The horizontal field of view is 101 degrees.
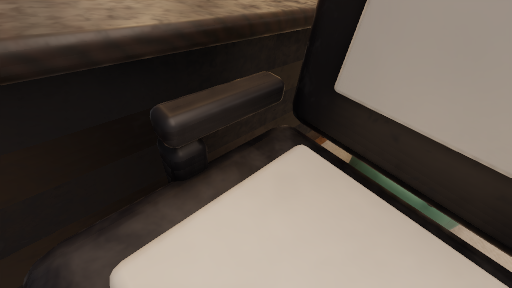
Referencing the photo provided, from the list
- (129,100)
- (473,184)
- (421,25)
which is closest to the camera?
(421,25)

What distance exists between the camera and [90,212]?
0.492 metres

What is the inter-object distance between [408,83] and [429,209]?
80.9cm

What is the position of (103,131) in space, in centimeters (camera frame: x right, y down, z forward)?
(-29.5, -2.4, 41.0)

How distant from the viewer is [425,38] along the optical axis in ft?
0.824

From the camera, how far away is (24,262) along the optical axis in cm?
44.8

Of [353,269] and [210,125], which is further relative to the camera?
[210,125]

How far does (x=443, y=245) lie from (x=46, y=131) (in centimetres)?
62.2

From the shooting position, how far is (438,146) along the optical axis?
1.023ft

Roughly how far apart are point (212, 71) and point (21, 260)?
56.9cm

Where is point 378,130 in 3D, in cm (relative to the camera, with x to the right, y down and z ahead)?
(21.2, -2.3, 36.7)

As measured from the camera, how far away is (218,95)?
362mm

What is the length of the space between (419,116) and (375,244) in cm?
18.2

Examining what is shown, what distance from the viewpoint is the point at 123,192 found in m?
0.525

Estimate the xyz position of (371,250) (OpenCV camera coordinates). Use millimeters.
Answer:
(149, 137, 273)

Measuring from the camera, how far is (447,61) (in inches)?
9.66

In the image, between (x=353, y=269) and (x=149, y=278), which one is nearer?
(x=149, y=278)

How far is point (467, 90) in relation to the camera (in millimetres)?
243

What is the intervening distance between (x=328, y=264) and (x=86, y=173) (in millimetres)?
476

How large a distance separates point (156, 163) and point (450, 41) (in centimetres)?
58.9

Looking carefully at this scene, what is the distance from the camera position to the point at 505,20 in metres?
0.204

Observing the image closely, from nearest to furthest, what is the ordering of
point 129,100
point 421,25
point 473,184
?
1. point 421,25
2. point 473,184
3. point 129,100

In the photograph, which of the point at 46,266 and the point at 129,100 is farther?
the point at 129,100
